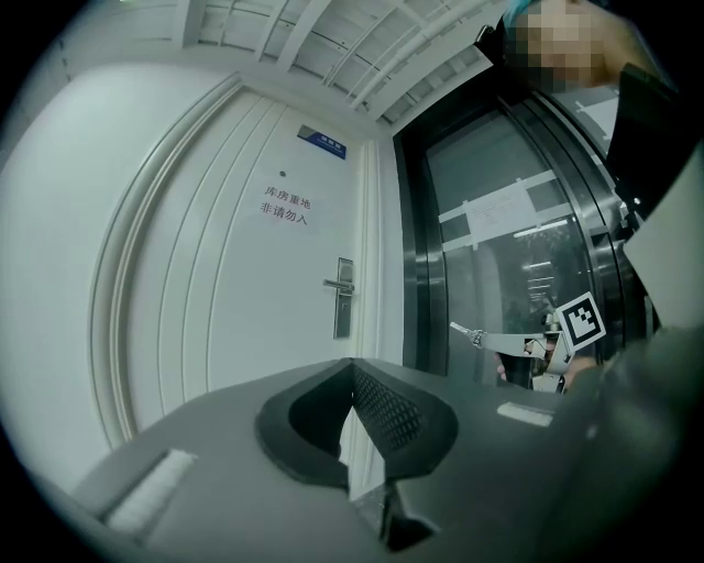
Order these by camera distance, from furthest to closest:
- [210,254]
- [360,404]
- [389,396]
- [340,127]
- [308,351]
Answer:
[340,127] > [308,351] > [210,254] > [360,404] > [389,396]

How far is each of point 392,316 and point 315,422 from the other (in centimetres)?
75.8

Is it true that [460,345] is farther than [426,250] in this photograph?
No

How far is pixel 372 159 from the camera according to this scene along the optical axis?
0.899 m

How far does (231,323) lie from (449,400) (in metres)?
0.585

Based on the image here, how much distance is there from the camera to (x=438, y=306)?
0.817m

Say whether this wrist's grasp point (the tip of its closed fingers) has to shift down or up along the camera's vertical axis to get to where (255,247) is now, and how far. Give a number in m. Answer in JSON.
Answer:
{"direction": "up", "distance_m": 0.156}

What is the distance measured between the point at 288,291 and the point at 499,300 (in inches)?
34.14

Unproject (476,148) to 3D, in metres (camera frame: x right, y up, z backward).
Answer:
(0.741, 0.775, -0.705)

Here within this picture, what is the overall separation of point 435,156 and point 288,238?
115.2cm

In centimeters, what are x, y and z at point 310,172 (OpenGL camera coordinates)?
(-19.8, 49.2, -68.3)

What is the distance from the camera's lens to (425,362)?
0.770 meters

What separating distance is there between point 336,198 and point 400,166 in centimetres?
66.9

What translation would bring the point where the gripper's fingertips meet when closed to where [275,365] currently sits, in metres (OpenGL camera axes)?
(-0.274, -0.247, -0.387)

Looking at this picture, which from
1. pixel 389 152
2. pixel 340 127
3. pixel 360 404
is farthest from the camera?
pixel 389 152

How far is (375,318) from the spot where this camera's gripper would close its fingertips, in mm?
613

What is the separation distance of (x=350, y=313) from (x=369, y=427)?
608 mm

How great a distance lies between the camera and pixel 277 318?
531mm

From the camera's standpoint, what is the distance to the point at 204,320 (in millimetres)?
399

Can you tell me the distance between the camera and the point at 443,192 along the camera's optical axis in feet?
2.902

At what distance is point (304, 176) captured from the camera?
26.03 inches

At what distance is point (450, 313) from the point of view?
2.498ft

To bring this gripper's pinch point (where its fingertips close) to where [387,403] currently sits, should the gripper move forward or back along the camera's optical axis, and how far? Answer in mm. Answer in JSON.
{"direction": "back", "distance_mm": 40}

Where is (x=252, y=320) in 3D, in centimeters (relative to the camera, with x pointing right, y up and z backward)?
(-32.9, -14.0, -48.4)

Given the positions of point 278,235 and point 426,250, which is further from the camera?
point 426,250

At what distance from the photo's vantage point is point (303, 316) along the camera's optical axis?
58.2 centimetres

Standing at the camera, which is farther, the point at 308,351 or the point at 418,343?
the point at 418,343
